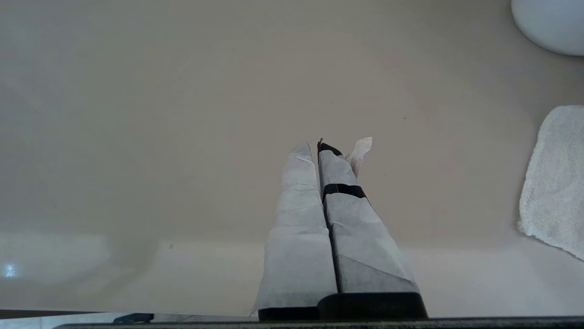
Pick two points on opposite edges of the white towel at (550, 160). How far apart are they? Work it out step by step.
Physical span ≈ 12.0 cm
Edge pixels: (550, 112), (550, 245)
Span in the image = 245 - 112 = 133 px
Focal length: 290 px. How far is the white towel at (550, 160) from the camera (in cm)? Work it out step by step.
Distance from the camera = focal length * physical span / span in the image = 290 * 12.0 / 133 = 26.2 cm
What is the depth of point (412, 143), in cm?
26.4
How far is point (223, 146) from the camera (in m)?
0.259
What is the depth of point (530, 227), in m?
0.248
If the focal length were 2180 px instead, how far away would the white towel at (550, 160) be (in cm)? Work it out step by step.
Distance from the camera = focal length * physical span / span in the image = 2180 * 12.0 / 133 = 196.7 cm
